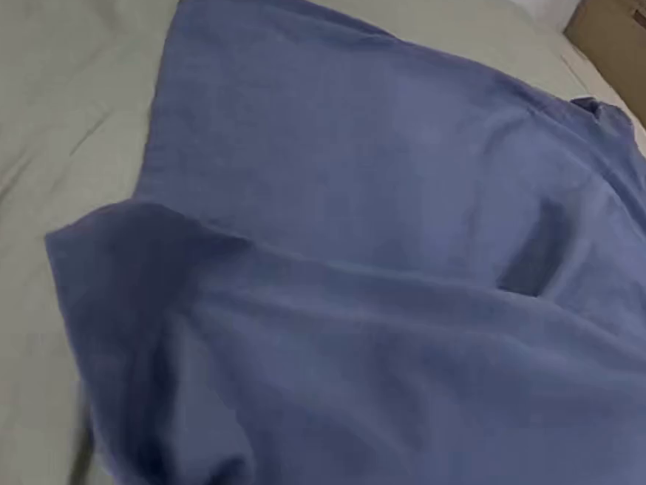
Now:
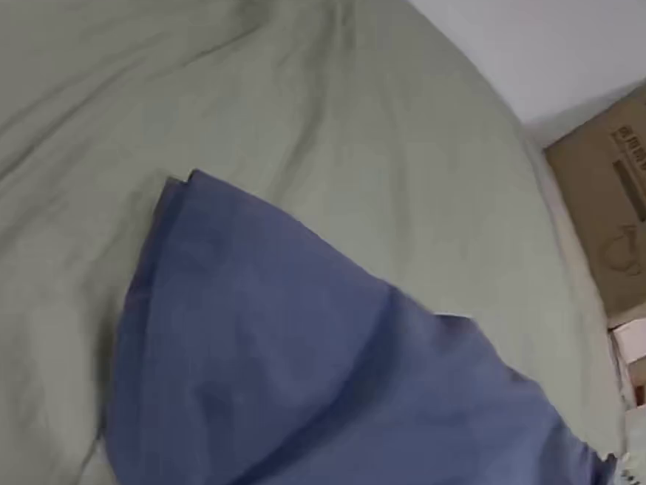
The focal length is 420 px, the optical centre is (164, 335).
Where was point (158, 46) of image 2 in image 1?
[45, 141]
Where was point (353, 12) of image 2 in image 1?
out of view
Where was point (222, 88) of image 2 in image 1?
[124, 155]
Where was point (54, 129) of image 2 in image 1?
out of view
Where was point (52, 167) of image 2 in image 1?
out of view
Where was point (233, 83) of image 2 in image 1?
[138, 142]
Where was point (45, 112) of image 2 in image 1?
out of view
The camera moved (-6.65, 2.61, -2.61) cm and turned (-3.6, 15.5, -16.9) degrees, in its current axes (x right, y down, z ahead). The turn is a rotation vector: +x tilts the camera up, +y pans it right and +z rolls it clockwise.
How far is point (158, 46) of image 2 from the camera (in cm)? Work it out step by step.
Same point in image 1: (45, 141)
Lens distortion: too large to triangulate
Estimated depth ≈ 17.9 cm
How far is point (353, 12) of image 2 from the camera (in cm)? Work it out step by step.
Same point in image 1: out of view, so can't triangulate
Estimated depth ≈ 35.5 cm
